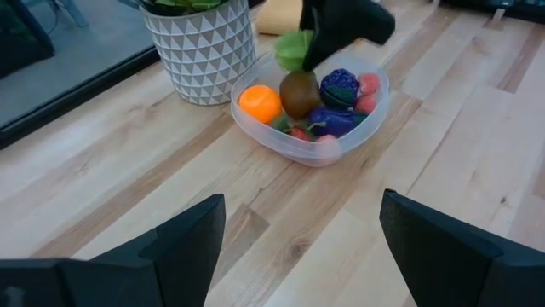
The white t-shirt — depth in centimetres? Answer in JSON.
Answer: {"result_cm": null}
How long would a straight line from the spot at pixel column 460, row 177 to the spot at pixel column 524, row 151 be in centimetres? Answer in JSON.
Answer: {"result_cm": 8.9}
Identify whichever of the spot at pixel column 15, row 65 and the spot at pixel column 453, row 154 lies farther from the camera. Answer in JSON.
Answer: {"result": "spot at pixel column 15, row 65"}
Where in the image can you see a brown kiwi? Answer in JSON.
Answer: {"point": [300, 94]}
